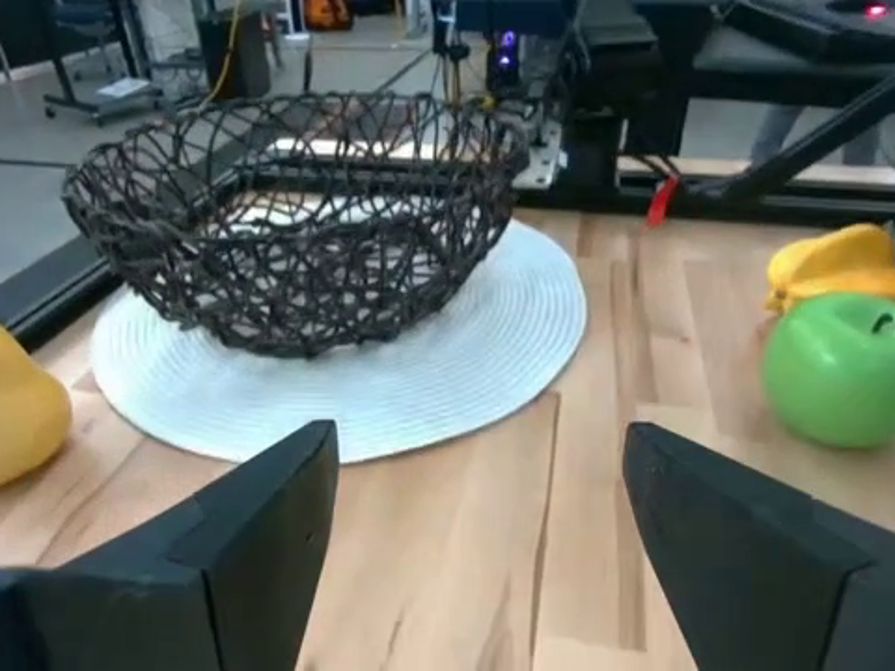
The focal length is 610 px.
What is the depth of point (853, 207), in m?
0.528
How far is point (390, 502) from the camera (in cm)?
30.5
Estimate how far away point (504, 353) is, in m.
0.398
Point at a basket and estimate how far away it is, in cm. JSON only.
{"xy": [325, 263], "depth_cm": 33.7}
